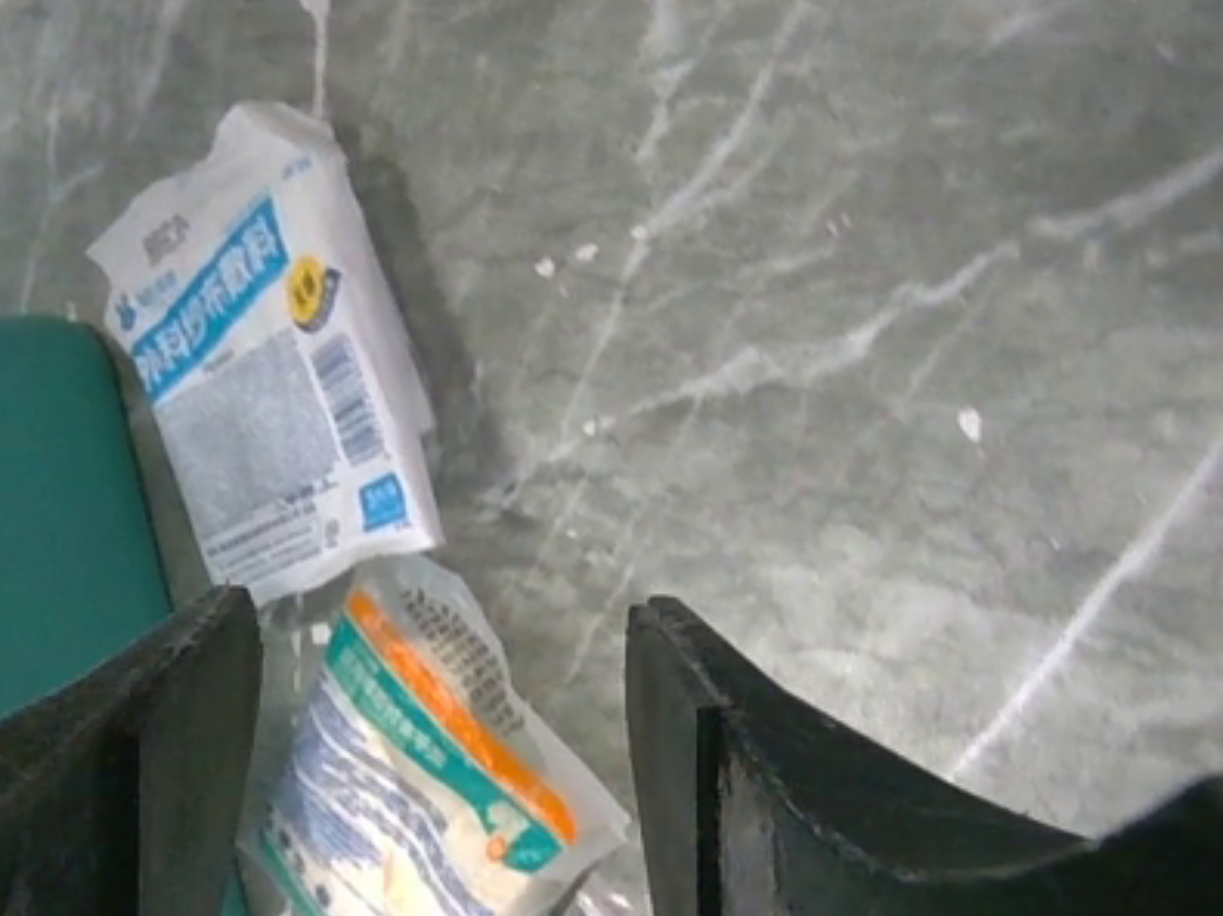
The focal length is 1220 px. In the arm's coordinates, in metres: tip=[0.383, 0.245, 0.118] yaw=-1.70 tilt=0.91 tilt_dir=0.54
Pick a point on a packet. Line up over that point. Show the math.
Packet: at (255, 317)
Going straight down, the gripper lands at: (820, 462)
Offset right in the picture ≈ -0.133 m
Offset up in the picture ≈ 0.020 m
Picture right, in the arm's axes = (cos(yaw), sin(yaw)) = (cos(-1.70), sin(-1.70)) = (-0.129, -0.992)
Picture up, in the arm's axes = (-sin(yaw), cos(yaw)) = (0.992, -0.129)
Move = offset right × picture right + offset up × picture up = -0.133 × (-0.129, -0.992) + 0.020 × (0.992, -0.129) = (0.037, 0.129) m
Goal = tip + move = (0.383, 0.245) + (0.037, 0.129) = (0.420, 0.374) m
Distance to move = √(0.037² + 0.129²) = 0.134 m
Lined up already (within 0.02 m)? 0.134 ≥ 0.02, so no
